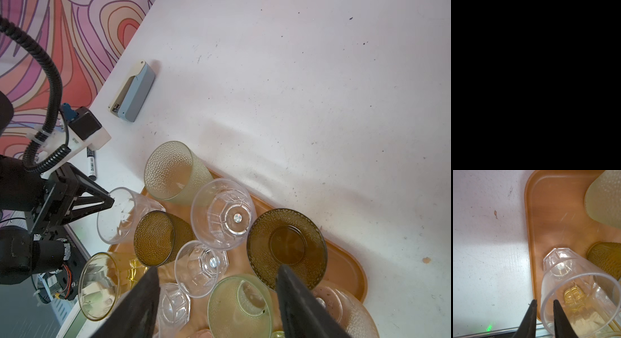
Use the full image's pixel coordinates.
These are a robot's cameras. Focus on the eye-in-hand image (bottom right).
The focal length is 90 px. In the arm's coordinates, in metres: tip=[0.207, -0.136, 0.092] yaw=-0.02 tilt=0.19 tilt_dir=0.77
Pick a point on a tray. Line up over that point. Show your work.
Tray: at (555, 213)
Where the gripper would land: (537, 267)
Offset right in the image ≈ 0.028 m
Offset up in the image ≈ 0.085 m
Image right, in the arm's axes = (cos(yaw), sin(yaw)) = (cos(-0.02), sin(-0.02)) = (1.000, -0.020)
Image up, in the arm's axes = (-sin(yaw), cos(yaw)) = (0.020, 1.000)
Move = offset right * image right + offset up * image up = 0.028 * (1.000, -0.020) + 0.085 * (0.020, 1.000) = (0.030, 0.084) m
Goal = tip + move = (0.207, -0.136) + (0.030, 0.084) = (0.237, -0.052) m
Distance to move = sqrt(0.030^2 + 0.084^2) = 0.089 m
Already lined up (within 0.02 m)? 0.089 >= 0.02, so no
